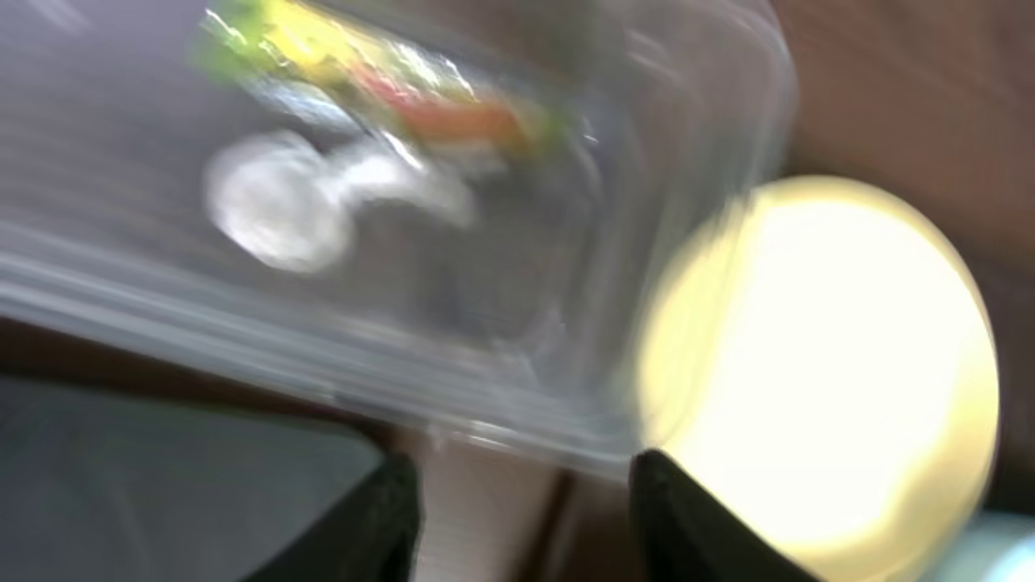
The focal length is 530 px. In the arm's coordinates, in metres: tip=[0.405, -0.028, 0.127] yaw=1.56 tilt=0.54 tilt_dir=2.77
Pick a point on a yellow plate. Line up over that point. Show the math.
Yellow plate: pixel (817, 379)
Where the gripper would land: (453, 383)
Offset right in the picture: about 0.177 m
Offset up in the picture: about 0.000 m
Picture right, in the arm's axes = (cos(yaw), sin(yaw)) = (cos(1.56), sin(1.56)) = (0.011, 1.000)
Picture up, in the arm's axes = (-sin(yaw), cos(yaw)) = (-1.000, 0.011)
Move = offset right * picture right + offset up * picture up = 0.177 * (0.011, 1.000) + 0.000 * (-1.000, 0.011) = (0.002, 0.177) m
Target = tip + move = (0.405, -0.028) + (0.002, 0.177) = (0.407, 0.149) m
Length of the move = sqrt(0.002^2 + 0.177^2) = 0.177 m
Already lined up (within 0.02 m)? 0.177 >= 0.02, so no
